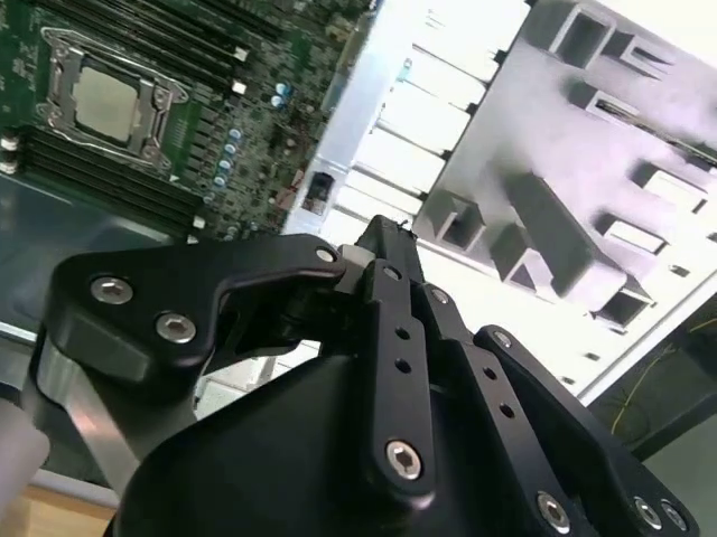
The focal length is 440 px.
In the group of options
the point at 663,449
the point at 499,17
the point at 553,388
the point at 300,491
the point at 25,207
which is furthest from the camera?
the point at 663,449

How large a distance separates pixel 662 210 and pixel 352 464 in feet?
1.308

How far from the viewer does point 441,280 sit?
1.375 ft

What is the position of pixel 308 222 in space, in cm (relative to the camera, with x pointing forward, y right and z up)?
(20.4, -2.2, 2.0)

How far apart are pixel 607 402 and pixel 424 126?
5.506ft

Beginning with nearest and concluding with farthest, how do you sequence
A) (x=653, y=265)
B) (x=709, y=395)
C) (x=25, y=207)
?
(x=25, y=207)
(x=653, y=265)
(x=709, y=395)

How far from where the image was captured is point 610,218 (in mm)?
369

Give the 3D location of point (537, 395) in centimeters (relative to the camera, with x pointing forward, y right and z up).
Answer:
(10.4, 4.2, -3.1)

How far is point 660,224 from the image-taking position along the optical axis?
370 mm

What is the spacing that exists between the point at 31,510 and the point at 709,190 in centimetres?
118.8

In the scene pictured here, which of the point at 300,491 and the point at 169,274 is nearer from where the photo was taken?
the point at 300,491

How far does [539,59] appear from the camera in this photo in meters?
0.310

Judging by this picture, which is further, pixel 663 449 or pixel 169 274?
pixel 663 449

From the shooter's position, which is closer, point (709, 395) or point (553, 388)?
point (553, 388)

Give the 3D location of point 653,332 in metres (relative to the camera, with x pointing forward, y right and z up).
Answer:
(0.443, 0.300, -0.067)

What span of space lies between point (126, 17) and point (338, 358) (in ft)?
1.029

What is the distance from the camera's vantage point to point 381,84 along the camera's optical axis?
0.170 metres

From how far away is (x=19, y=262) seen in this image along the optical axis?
15.00 inches

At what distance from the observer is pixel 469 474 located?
0.074 meters

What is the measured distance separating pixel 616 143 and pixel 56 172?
44.2cm

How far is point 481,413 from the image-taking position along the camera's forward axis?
81 millimetres

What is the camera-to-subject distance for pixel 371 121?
0.178 m

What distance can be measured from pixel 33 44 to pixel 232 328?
0.334m
